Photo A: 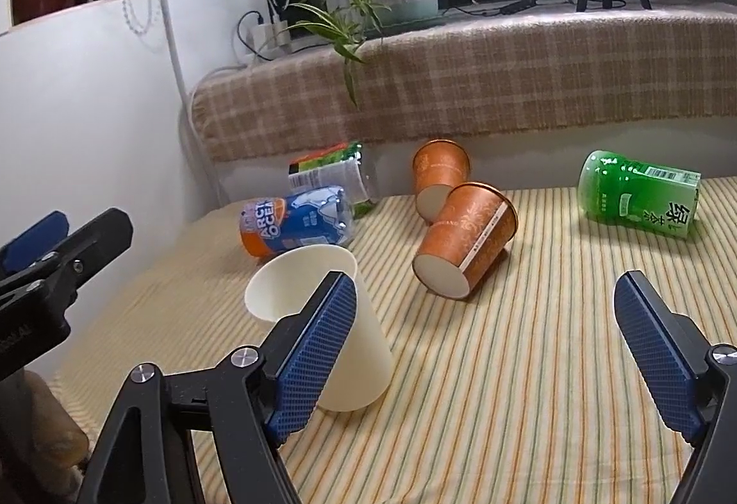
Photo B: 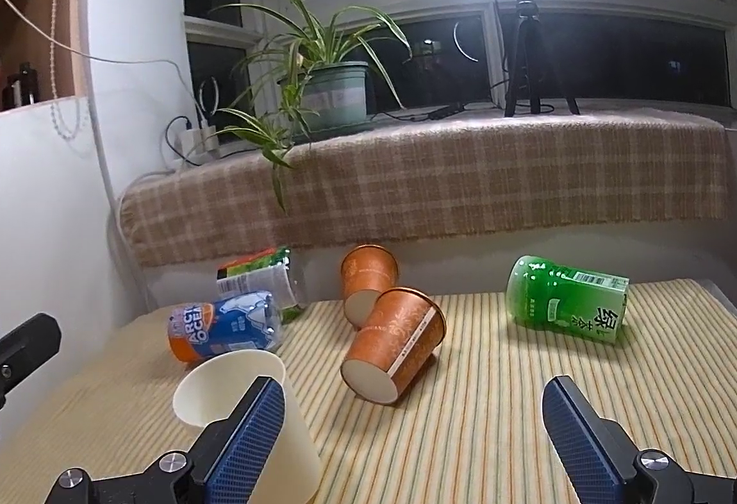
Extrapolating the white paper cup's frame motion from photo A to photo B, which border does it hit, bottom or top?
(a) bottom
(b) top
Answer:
a
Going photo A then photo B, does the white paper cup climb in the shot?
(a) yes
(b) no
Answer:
b
